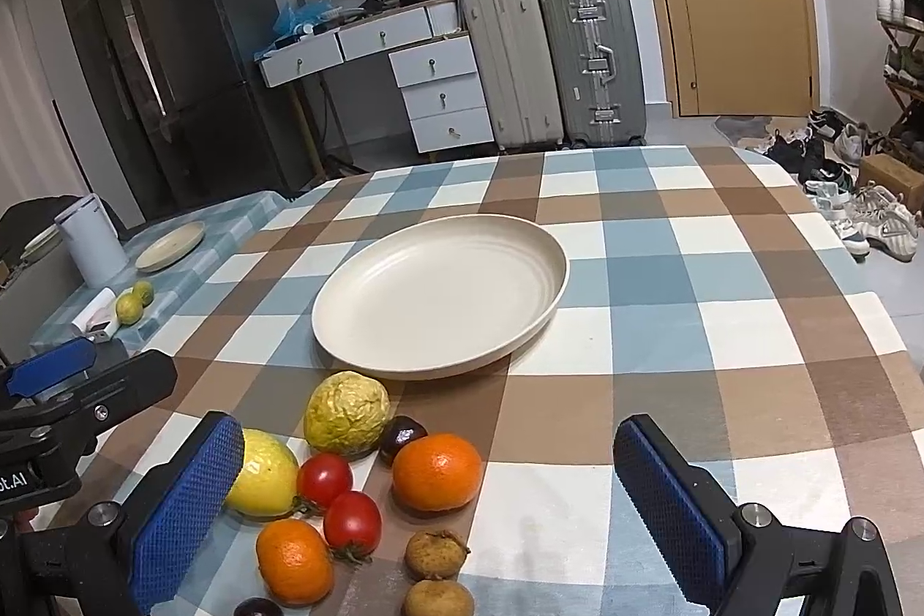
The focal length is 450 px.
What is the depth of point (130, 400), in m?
0.136
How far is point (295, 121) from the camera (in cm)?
222.9
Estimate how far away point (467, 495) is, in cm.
19.7
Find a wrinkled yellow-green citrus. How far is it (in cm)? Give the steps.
Location: (348, 410)
Opposite edges: (309, 401), (382, 429)
Apparent span = √((382 - 309)² + (429 - 401)²) = 78 px
True span ≈ 4.4 cm
Depth = focal length · true span / apparent span = 450 · 4.4 / 78 = 25.4 cm
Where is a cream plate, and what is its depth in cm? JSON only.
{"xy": [178, 242], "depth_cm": 95.6}
